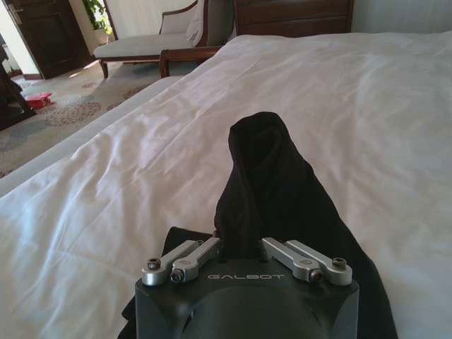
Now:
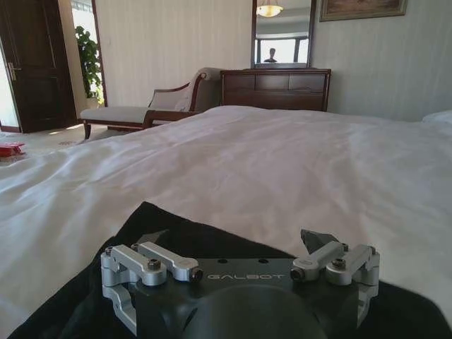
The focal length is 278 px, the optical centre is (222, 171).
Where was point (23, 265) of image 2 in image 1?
[123, 249]
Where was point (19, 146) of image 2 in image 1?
[48, 96]
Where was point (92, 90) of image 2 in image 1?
[97, 20]
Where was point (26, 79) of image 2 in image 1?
[31, 21]
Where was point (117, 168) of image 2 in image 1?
[156, 151]
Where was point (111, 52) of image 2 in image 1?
out of view
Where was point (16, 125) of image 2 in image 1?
[37, 72]
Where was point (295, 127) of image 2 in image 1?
[308, 70]
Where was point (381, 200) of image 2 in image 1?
[369, 165]
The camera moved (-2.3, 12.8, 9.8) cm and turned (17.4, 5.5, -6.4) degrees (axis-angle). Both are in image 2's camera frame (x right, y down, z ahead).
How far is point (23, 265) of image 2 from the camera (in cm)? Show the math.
Same point in image 1: (123, 249)
Lens distortion: small
Corrected for the turn = (123, 249) rotated by (-17.4, -5.5, 6.4) degrees = (59, 342)
Parallax in y = 342 - 265 = 77 px
Pixels from centre = 342 - 171 = 171 px
Depth = (focal length * move down - pixels from centre * move ahead) / parallax = (278 * 12.8 - 171 * 9.8) / 77 = (3558.4 - 1675.8) / 77 = 1882.6 / 77 = 24.4 cm
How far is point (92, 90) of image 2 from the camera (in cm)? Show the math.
Same point in image 1: (97, 20)
Lens distortion: small
Corrected for the turn = (97, 20) rotated by (-17.4, -5.5, 6.4) degrees = (92, 99)
Parallax in y = 99 - 90 = 9 px, too small to triangulate
Depth by eye ≈ 498.8 cm
